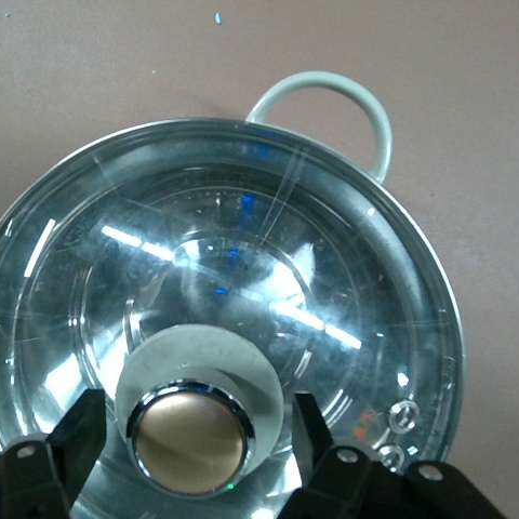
Which one is farther, camera-wise: the lid or the metallic knob?
Options: the lid | the metallic knob
Answer: the lid
Does the width of the metallic knob exceed 1.4 in?
Options: Yes | No
Answer: Yes
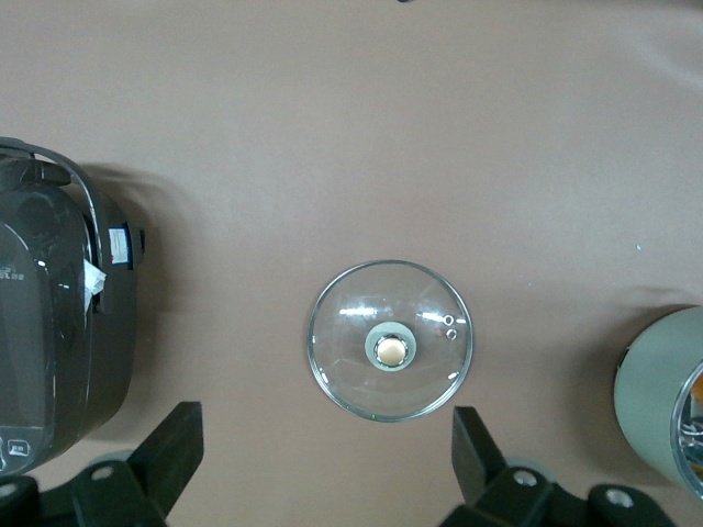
Does the width of the lid exceed 4.9 in?
Options: No | Yes
Answer: Yes
